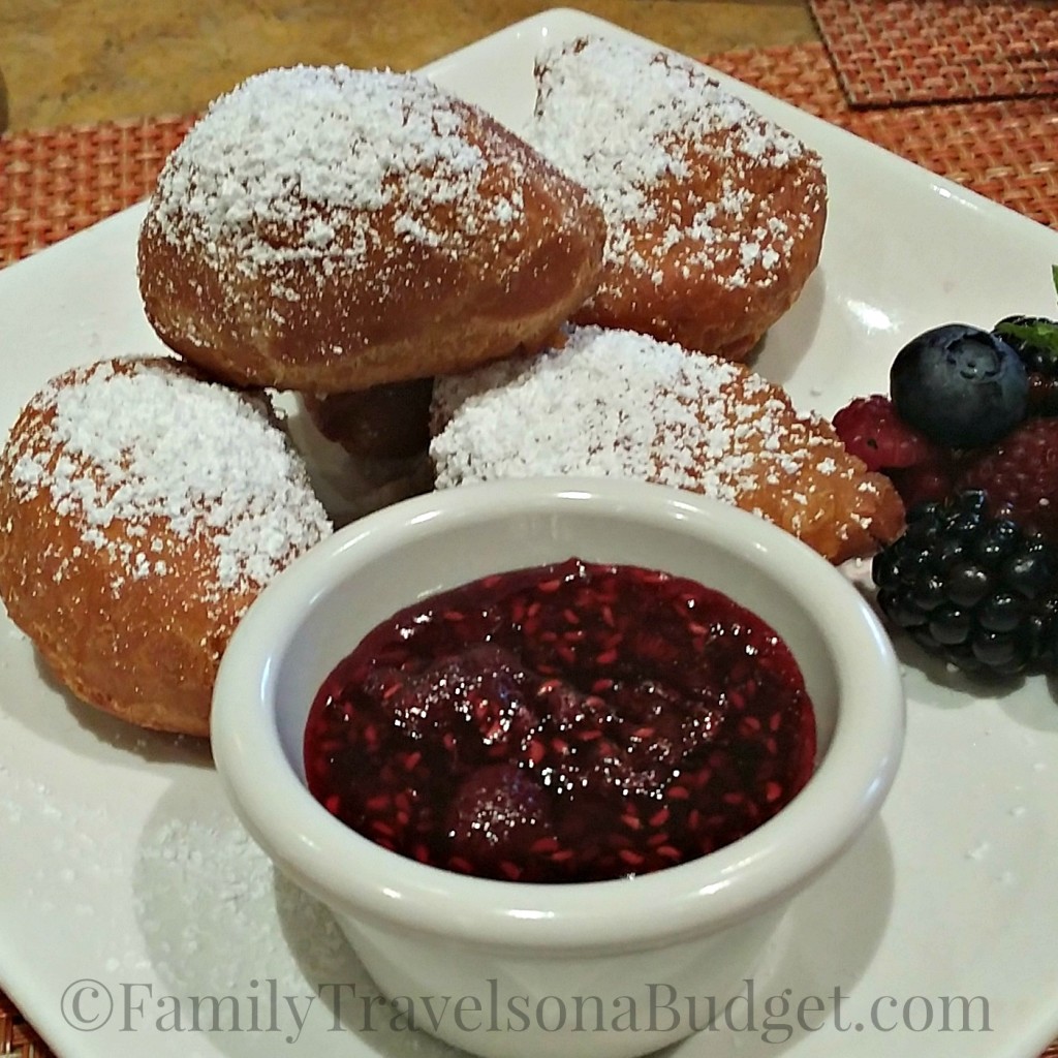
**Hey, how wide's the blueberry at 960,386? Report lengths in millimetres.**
About 16 millimetres

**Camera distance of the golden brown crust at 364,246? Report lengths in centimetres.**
About 23.4 centimetres

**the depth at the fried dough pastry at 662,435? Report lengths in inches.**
About 9.5 inches

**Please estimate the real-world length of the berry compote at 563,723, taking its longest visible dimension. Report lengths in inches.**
About 2.0 inches

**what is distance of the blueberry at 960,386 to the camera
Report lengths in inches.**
About 9.9 inches

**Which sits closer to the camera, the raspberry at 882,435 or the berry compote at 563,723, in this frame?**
The berry compote

